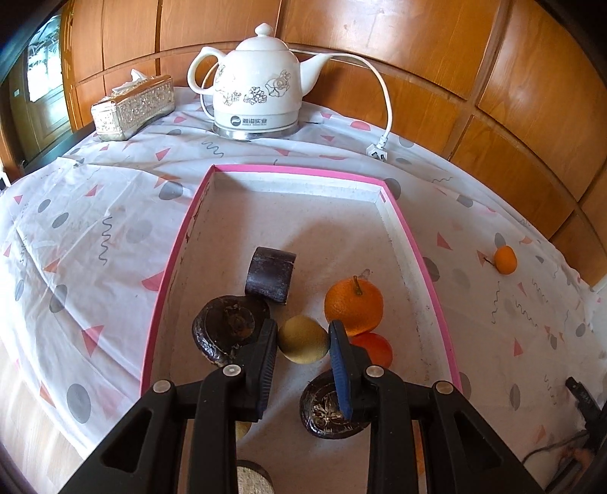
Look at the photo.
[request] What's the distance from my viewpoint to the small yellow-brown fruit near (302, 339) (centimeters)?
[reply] Relative to the camera, the small yellow-brown fruit near (302, 339) sits at a depth of 10.6 centimeters.
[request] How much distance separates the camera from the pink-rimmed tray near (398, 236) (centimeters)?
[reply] Along the camera's viewing axis, the pink-rimmed tray near (398, 236) is 20.1 centimeters out.
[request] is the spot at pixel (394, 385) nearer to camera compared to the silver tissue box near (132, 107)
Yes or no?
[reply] Yes.
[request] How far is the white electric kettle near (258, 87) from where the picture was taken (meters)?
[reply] From where the picture was taken, the white electric kettle near (258, 87) is about 0.248 meters away.
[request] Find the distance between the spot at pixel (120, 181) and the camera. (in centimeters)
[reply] The spot at pixel (120, 181) is at a depth of 21.9 centimeters.
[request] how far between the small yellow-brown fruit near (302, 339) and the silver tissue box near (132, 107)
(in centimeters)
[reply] Between the small yellow-brown fruit near (302, 339) and the silver tissue box near (132, 107), the distance is 49.0 centimeters.
